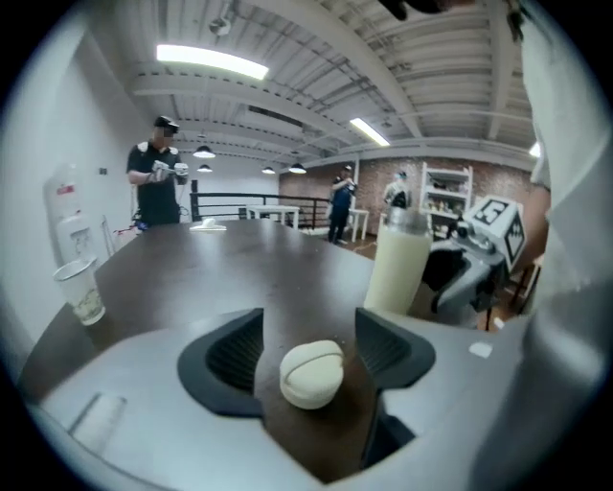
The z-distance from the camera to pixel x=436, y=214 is 2.4 meters.
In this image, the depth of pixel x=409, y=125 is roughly 1.9 meters.
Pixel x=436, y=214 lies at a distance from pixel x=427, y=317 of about 3.4 meters.
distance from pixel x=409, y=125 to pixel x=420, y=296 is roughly 3.3 meters
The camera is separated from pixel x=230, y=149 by 4.5 meters.
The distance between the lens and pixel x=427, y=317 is 0.2 meters.
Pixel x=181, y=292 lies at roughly 0.2 meters from the camera.
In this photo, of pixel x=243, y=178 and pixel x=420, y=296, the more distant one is pixel x=243, y=178.
